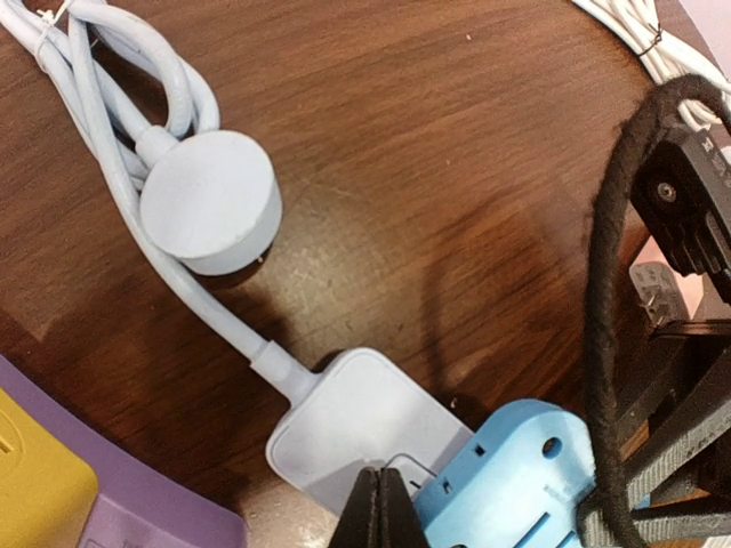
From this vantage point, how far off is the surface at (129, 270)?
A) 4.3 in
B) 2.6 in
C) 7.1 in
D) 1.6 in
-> A)
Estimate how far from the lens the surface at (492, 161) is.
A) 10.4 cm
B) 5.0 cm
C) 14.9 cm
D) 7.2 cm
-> C)
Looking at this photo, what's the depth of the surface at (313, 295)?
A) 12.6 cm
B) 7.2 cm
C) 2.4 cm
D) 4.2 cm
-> A)
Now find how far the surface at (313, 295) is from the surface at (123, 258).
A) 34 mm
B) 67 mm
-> B)
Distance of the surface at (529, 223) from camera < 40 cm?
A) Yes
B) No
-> A)
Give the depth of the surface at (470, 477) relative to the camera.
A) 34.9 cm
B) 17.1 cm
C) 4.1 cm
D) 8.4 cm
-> D)
